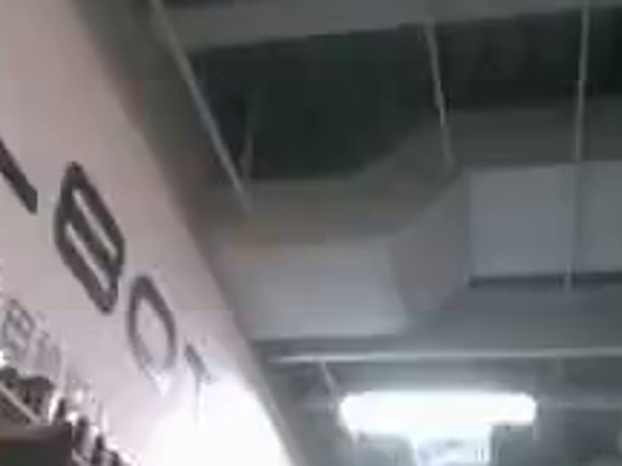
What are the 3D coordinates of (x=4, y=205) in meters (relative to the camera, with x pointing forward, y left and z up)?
(3.206, 1.055, 0.093)

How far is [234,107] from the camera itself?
5.343m

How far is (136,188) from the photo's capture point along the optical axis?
4396mm

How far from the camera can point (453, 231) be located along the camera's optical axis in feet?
17.238

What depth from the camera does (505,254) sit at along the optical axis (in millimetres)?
5390

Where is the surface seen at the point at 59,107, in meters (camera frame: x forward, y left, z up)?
(3.644, 0.984, 0.486)

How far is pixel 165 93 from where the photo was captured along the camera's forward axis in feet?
15.870

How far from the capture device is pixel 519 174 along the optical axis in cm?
472.5

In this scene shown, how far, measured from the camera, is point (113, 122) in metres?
4.193

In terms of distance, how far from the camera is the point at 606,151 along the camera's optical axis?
14.988ft

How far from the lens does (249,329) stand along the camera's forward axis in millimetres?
6002

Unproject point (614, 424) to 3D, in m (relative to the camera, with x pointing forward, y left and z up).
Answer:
(6.623, -2.040, -1.292)
